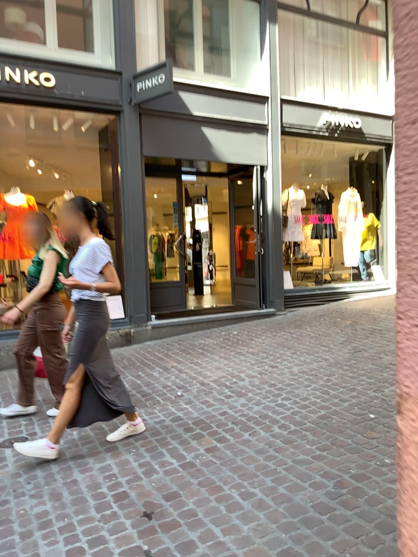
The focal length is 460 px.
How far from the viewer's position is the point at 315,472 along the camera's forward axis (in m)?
2.49

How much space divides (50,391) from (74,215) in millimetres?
1720

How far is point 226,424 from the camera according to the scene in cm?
326

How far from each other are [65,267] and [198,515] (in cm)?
210

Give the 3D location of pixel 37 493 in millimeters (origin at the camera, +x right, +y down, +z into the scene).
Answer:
(-959, 1205, 2572)

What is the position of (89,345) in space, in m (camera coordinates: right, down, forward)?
(-0.78, 0.45, 2.99)

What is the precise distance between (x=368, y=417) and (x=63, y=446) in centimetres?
205

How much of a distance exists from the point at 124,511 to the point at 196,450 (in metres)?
0.70

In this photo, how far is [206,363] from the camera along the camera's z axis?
4.93 metres

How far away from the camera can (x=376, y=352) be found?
465 cm

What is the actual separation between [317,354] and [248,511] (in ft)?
9.22

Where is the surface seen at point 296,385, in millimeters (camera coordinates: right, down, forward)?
(731, 919, 3934)

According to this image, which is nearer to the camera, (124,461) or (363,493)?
(363,493)

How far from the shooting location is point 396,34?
614mm

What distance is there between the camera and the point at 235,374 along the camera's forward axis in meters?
4.43

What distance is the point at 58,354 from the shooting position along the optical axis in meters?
3.74

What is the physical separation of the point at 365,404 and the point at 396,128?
120 inches

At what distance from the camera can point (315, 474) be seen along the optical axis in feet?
8.08

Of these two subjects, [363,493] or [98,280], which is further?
[98,280]

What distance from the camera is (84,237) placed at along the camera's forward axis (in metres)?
3.03
